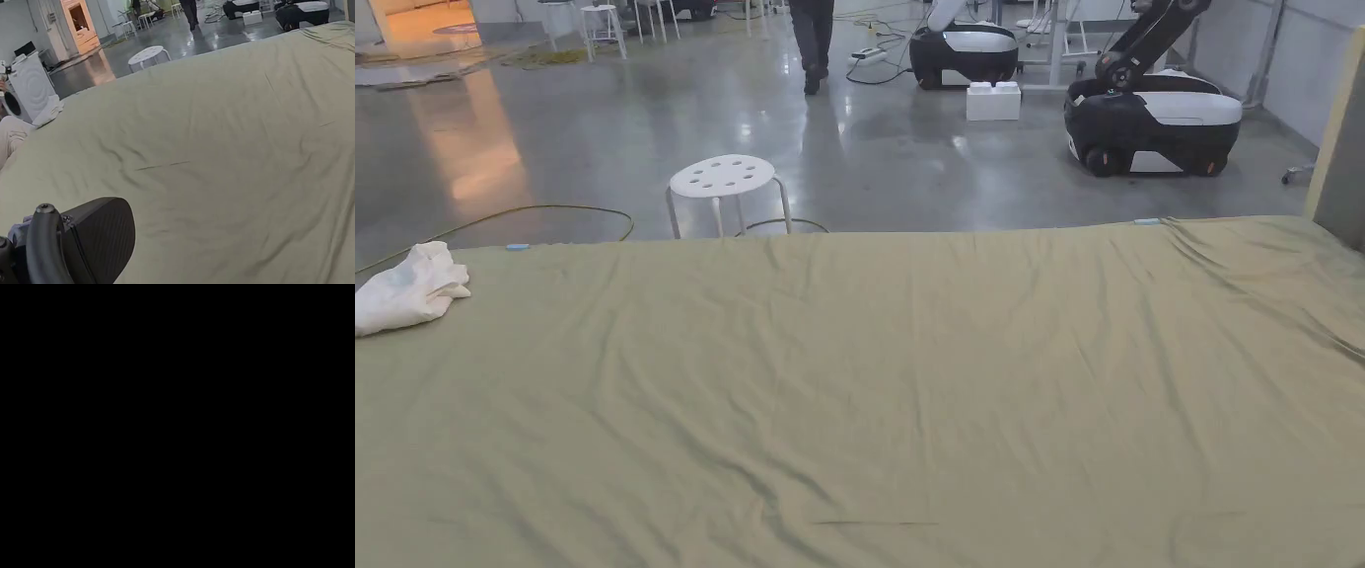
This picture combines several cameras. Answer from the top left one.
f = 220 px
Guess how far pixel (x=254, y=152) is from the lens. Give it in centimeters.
Approximately 47 centimeters
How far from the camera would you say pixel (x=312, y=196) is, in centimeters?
Approximately 33 centimeters
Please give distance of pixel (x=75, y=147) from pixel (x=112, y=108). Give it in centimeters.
Approximately 24 centimeters
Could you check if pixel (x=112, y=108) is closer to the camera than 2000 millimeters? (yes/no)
Yes
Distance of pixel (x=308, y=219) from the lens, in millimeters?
Approximately 310 millimeters
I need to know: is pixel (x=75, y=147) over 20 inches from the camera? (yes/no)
Yes
